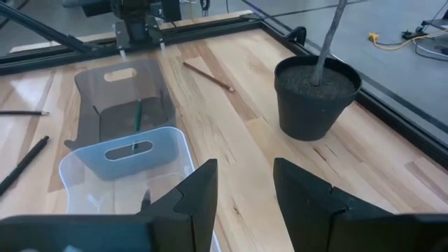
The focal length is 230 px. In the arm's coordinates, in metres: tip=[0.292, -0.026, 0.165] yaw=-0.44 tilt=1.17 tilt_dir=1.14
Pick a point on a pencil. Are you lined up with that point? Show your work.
Pencil: at (208, 77)
Where the gripper would land if it went straight down: below the image
Gap right in the image ≈ -0.049 m
Gap up in the image ≈ 0.383 m
Image right, in the arm's axes = (cos(yaw), sin(yaw)) = (cos(-0.44), sin(-0.44)) = (0.905, -0.426)
Image up, in the arm's axes = (-sin(yaw), cos(yaw)) = (0.426, 0.905)
Move = gap right × image right + gap up × image up = -0.049 × (0.905, -0.426) + 0.383 × (0.426, 0.905) = (0.119, 0.367) m
Goal = tip + move = (0.292, -0.026) + (0.119, 0.367) = (0.411, 0.341) m
Length of the move = √(0.119² + 0.367²) = 0.386 m
Lined up (within 0.02 m)? 0.386 ≥ 0.02, so no
